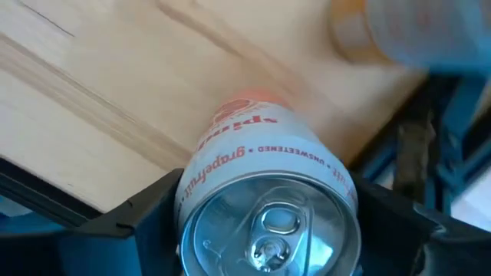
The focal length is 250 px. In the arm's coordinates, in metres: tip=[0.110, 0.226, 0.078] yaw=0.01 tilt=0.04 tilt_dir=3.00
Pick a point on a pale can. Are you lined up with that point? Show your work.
Pale can: at (268, 207)
Going straight down, the gripper lands at: (269, 180)
Error right in the picture ≈ -0.002 m
Error up in the picture ≈ 0.007 m, ignoring height (the point only appears below the landing spot because of the viewpoint)
Picture right, in the arm's axes = (cos(yaw), sin(yaw)) = (cos(0.01), sin(0.01)) = (1.000, 0.010)
Picture up, in the arm's axes = (-sin(yaw), cos(yaw)) = (-0.010, 1.000)
Move = error right × picture right + error up × picture up = -0.002 × (1.000, 0.010) + 0.007 × (-0.010, 1.000) = (-0.002, 0.007) m
Target = tip + move = (0.110, 0.226) + (-0.002, 0.007) = (0.108, 0.233) m
Distance to move = √((-0.002)² + 0.007²) = 0.007 m
Lined up (within 0.02 m)? 0.007 < 0.02, so yes
